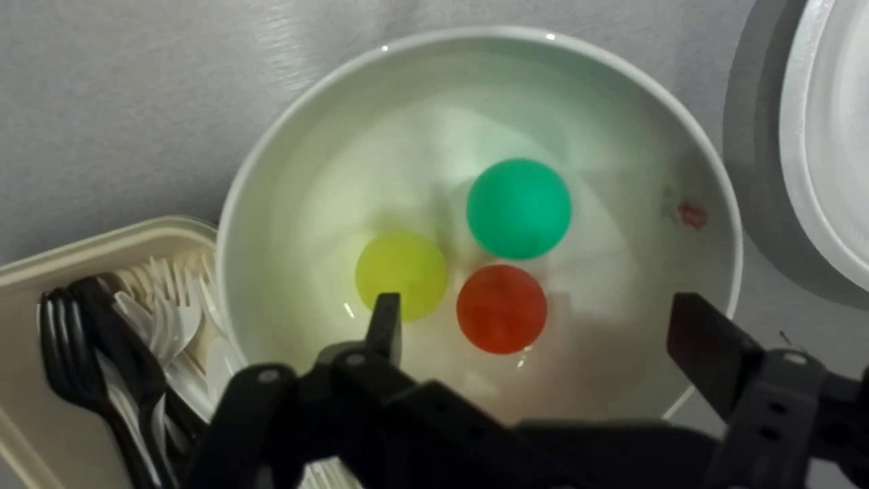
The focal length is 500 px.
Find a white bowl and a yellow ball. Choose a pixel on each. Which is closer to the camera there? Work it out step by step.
White bowl: pixel (326, 135), depth ≈ 17.7 cm
Yellow ball: pixel (402, 267), depth ≈ 20.4 cm
Comparison: 17.7 < 20.4
Answer: white bowl
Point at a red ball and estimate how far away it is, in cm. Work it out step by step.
Location: (501, 310)
Opposite edges: (456, 309), (547, 309)
Apparent size = 547 - 456 = 91 px
True size ≈ 3.8 cm
Depth = focal length * true size / apparent size = 500 * 3.8 / 91 = 20.9 cm
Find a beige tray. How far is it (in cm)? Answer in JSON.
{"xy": [23, 339], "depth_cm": 23.8}
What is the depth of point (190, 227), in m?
0.189
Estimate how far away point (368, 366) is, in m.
0.114
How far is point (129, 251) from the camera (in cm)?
20.8
